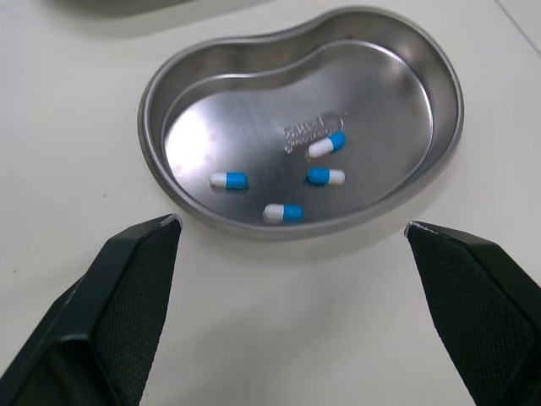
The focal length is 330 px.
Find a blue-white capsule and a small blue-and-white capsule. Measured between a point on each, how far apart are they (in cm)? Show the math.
Blue-white capsule: pixel (318, 175), depth ≈ 17.3 cm
Small blue-and-white capsule: pixel (224, 179), depth ≈ 16.5 cm
Gap across the image ≈ 4.8 cm
Depth gap = 17.3 − 16.5 = 0.8 cm
Straight-line distance = √(gap across the image² + depth gap²) = √(4.8² + 0.8²) = 4.9 cm
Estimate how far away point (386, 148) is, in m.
0.187
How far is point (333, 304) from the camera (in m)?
0.151
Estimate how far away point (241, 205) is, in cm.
16.4
